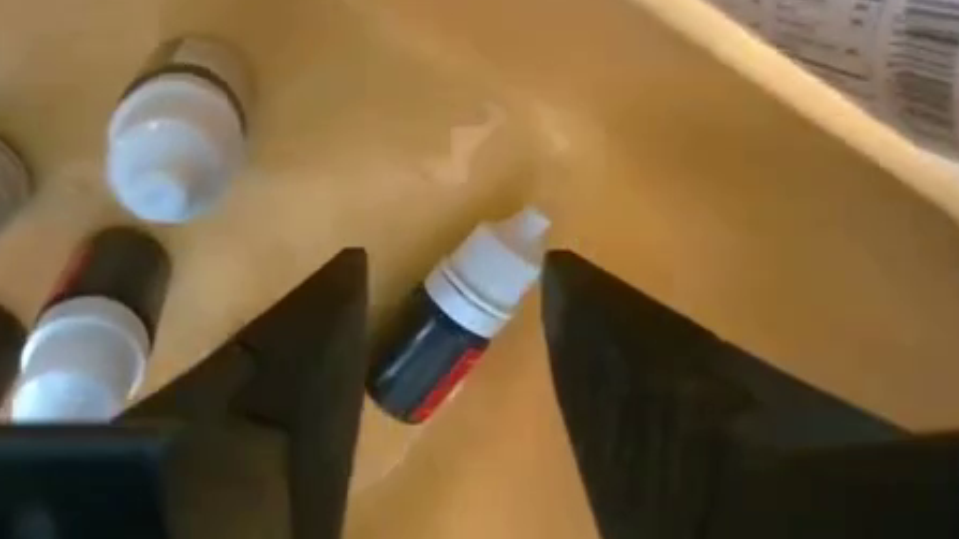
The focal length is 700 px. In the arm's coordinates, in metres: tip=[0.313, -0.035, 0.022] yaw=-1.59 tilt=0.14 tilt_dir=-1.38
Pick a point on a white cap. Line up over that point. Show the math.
White cap: pixel (477, 284)
Spot straight below the gripper: (430, 217)
Offset right in the picture ≈ 0.006 m
Offset up in the picture ≈ -0.009 m
Picture right, in the arm's axes = (cos(yaw), sin(yaw)) = (cos(-1.59), sin(-1.59)) = (-0.019, -1.000)
Picture up, in the arm's axes = (-sin(yaw), cos(yaw)) = (1.000, -0.019)
Move = offset right × picture right + offset up × picture up = 0.006 × (-0.019, -1.000) + (-0.009) × (1.000, -0.019) = (-0.009, -0.006) m
Target = tip + move = (0.313, -0.035) + (-0.009, -0.006) = (0.304, -0.041) m
Length of the move = √((-0.009)² + (-0.006)²) = 0.011 m
Lined up already (within 0.02 m)? 0.011 < 0.02, so yes
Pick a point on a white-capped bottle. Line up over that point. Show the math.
White-capped bottle: pixel (176, 129)
Spot straight below the gripper: (430, 217)
Offset right in the picture ≈ -0.040 m
Offset up in the picture ≈ 0.030 m
Picture right, in the arm's axes = (cos(yaw), sin(yaw)) = (cos(-1.59), sin(-1.59)) = (-0.019, -1.000)
Picture up, in the arm's axes = (-sin(yaw), cos(yaw)) = (1.000, -0.019)
Move = offset right × picture right + offset up × picture up = -0.040 × (-0.019, -1.000) + 0.030 × (1.000, -0.019) = (0.031, 0.039) m
Target = tip + move = (0.313, -0.035) + (0.031, 0.039) = (0.344, 0.004) m
Length of the move = √(0.031² + 0.039²) = 0.050 m
Lined up already (within 0.02 m)? 0.050 ≥ 0.02, so no
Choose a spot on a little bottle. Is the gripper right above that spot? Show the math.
Little bottle: pixel (86, 351)
Spot straight below the gripper: (430, 217)
Offset right in the picture ≈ -0.056 m
Offset up in the picture ≈ -0.002 m
Picture right, in the arm's axes = (cos(yaw), sin(yaw)) = (cos(-1.59), sin(-1.59)) = (-0.019, -1.000)
Picture up, in the arm's axes = (-sin(yaw), cos(yaw)) = (1.000, -0.019)
Move = offset right × picture right + offset up × picture up = -0.056 × (-0.019, -1.000) + (-0.002) × (1.000, -0.019) = (-0.001, 0.056) m
Target = tip + move = (0.313, -0.035) + (-0.001, 0.056) = (0.312, 0.021) m
Length of the move = √((-0.001)² + 0.056²) = 0.056 m
Lined up (within 0.02 m)? 0.056 ≥ 0.02, so no
